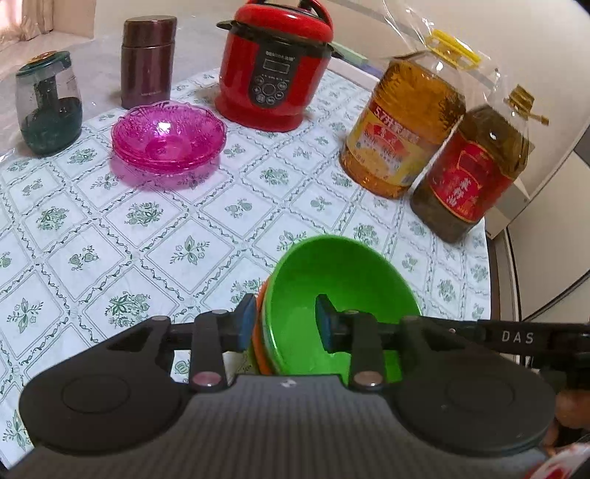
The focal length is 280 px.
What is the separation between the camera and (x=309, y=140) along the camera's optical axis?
1.862 ft

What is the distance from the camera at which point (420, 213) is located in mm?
529

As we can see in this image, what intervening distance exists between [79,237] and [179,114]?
0.267 m

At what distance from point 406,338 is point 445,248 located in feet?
1.608

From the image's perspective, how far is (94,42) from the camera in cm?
67.5

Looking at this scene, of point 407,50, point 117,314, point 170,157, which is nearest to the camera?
point 117,314

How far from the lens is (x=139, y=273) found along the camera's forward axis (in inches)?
10.72

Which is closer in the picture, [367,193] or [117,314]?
[117,314]

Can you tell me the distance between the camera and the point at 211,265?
311 millimetres

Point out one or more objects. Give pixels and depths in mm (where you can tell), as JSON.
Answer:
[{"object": "dark green jar", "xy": [47, 103]}, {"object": "pink glass bowls", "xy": [167, 136]}, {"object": "orange bowl", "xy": [257, 332]}, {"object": "red cooker", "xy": [275, 69], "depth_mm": 427}, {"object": "maroon canister", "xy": [147, 62], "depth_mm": 404}, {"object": "counter", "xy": [110, 228], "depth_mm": 292}]

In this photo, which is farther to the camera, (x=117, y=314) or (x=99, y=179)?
(x=99, y=179)

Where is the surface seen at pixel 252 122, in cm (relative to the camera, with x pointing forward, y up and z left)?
(52.3, 22.4, 7.2)

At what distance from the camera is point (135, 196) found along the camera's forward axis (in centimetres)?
33.6

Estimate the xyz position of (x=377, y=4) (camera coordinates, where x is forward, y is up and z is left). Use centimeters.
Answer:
(119.2, 141.3, -55.3)

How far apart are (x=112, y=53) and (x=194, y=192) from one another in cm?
74.7

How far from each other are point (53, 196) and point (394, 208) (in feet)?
1.921

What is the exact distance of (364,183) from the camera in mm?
524

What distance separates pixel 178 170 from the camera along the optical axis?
35.6cm
